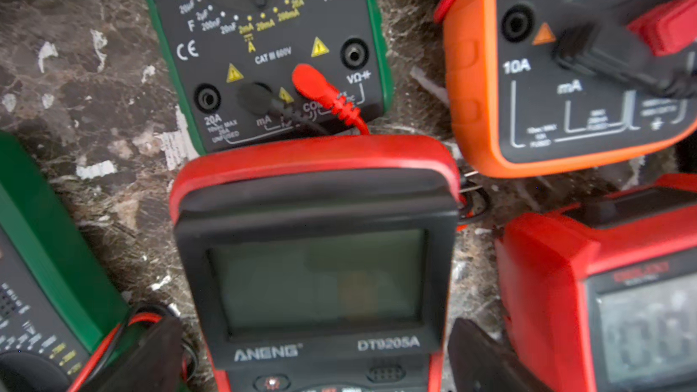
As shown by the wrist cam, the gripper reaches the red ANENG multimeter in aim by moving up.
The red ANENG multimeter sits 0.08 metres from the camera.
